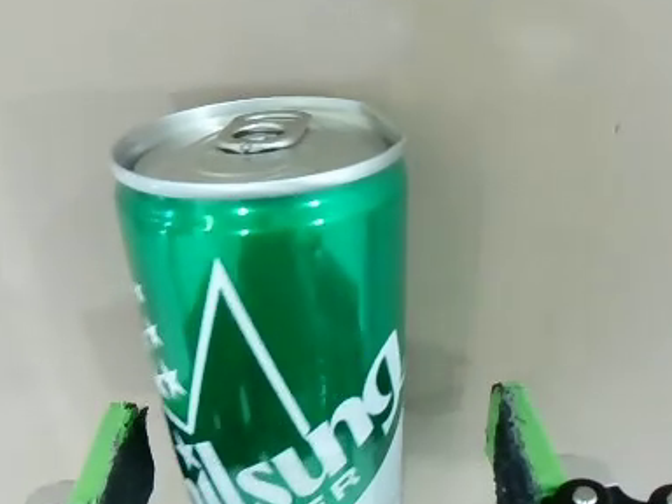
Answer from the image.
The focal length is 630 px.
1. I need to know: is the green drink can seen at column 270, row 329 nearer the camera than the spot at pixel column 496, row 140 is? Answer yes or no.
yes
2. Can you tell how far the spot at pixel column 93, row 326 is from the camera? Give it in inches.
7 in
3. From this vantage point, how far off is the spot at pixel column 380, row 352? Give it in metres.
0.11 m
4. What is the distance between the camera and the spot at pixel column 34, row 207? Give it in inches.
6 in
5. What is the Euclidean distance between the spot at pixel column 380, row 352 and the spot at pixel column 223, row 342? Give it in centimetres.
3 cm
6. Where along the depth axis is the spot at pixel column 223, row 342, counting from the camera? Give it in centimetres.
10 cm
